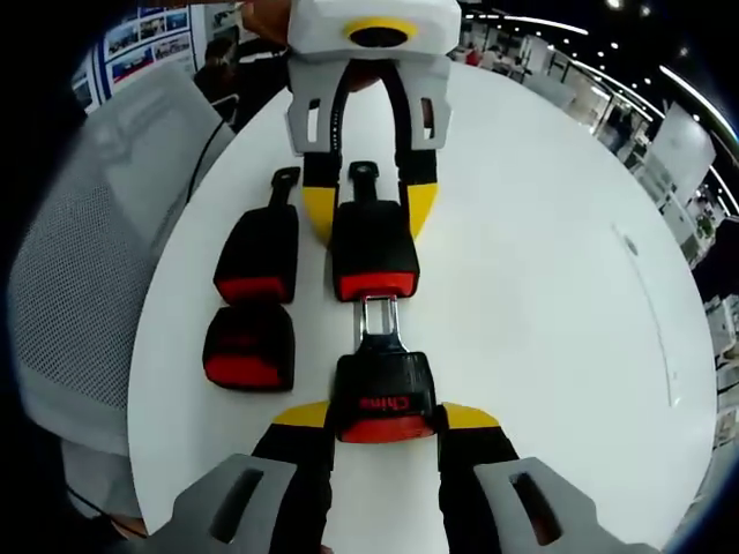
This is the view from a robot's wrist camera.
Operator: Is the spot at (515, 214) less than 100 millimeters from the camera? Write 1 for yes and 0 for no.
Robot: 0
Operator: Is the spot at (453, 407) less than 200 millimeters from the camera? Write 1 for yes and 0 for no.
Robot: 1
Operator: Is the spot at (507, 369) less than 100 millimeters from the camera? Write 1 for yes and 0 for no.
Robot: 0
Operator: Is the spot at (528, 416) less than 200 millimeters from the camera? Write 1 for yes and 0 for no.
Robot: 1
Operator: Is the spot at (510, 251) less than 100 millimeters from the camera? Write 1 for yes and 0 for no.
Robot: 0
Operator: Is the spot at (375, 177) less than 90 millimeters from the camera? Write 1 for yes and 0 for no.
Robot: 0
